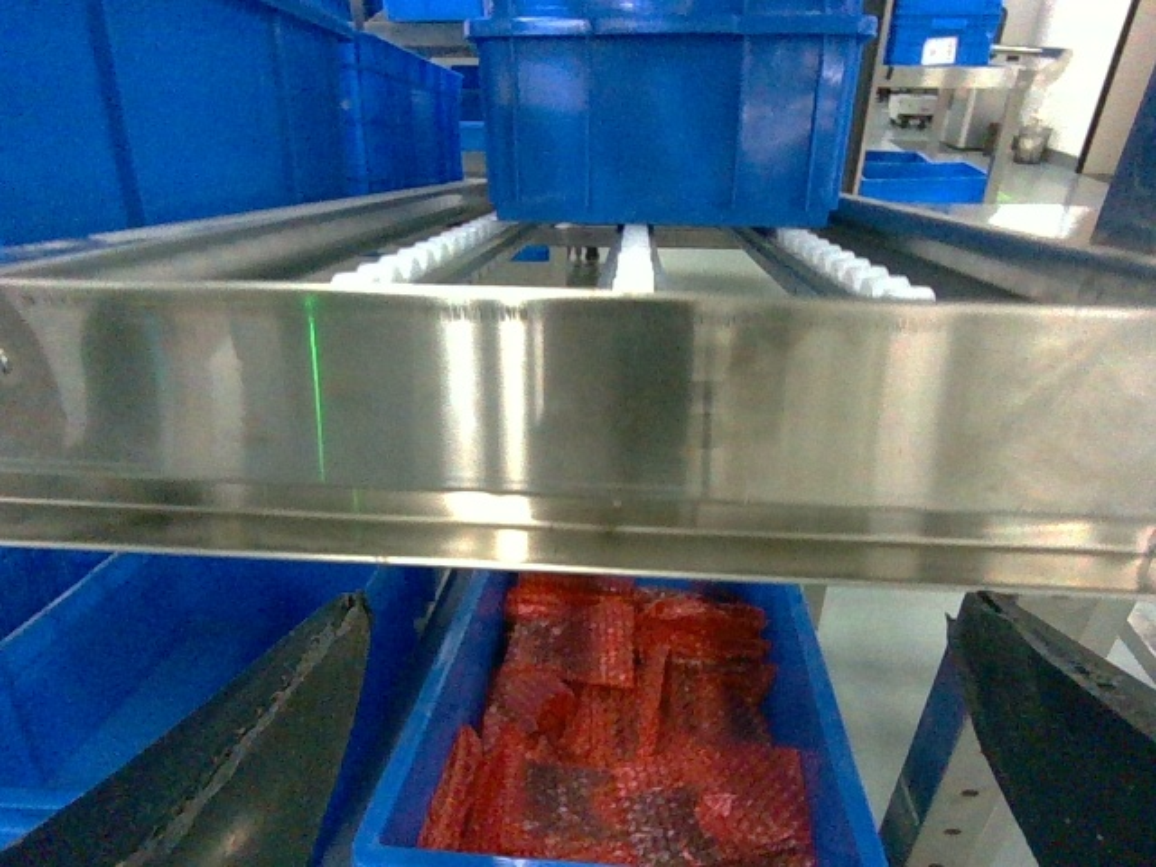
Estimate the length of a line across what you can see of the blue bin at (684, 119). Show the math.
Physical size ≈ 32.3 cm
Endpoints: (486, 119), (849, 119)
Size in the image = 849 - 486 = 363 px
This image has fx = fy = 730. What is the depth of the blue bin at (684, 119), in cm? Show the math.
Distance = focal length · physical size / size in the image = 730 · 32.3 / 363 = 65.0 cm
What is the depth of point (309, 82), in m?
0.608
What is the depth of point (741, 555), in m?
0.251
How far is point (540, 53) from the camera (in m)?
0.627
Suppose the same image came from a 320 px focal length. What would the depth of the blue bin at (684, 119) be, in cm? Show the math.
Distance = focal length · physical size / size in the image = 320 · 32.3 / 363 = 28.5 cm
